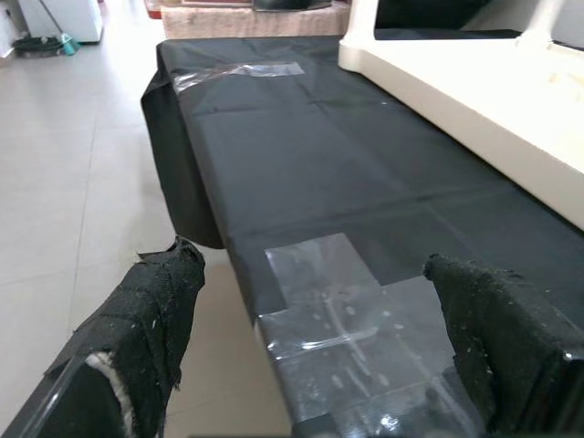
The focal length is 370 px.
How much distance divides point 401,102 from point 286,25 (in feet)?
2.21

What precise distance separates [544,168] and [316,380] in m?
0.25

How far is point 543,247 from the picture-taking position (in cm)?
26.6

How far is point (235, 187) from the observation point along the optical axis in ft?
0.99

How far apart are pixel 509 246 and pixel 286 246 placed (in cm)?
15.9

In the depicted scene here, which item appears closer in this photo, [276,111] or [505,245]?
[505,245]

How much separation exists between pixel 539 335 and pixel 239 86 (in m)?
0.47

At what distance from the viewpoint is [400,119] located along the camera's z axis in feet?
1.44

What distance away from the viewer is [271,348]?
0.616 feet

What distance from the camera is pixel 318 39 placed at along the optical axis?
2.319ft

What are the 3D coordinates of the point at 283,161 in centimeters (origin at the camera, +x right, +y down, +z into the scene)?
(-1.2, -5.6, 33.7)

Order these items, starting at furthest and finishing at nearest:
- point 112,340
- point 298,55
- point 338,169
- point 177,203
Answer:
point 177,203 → point 298,55 → point 338,169 → point 112,340

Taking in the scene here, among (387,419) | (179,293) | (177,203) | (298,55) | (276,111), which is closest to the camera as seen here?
(179,293)

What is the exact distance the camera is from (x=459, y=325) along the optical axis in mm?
88

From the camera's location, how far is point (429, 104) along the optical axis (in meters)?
0.42

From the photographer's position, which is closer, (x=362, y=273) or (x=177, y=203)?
(x=362, y=273)

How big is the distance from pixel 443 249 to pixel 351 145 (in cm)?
15.6

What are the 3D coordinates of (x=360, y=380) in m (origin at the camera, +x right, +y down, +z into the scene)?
(0.030, 0.075, 0.177)

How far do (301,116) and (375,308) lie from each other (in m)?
0.27

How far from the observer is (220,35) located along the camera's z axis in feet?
3.21

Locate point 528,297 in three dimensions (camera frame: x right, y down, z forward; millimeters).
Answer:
(45, 14, 72)

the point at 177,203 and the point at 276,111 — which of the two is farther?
the point at 177,203

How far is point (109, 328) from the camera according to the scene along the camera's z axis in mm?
66
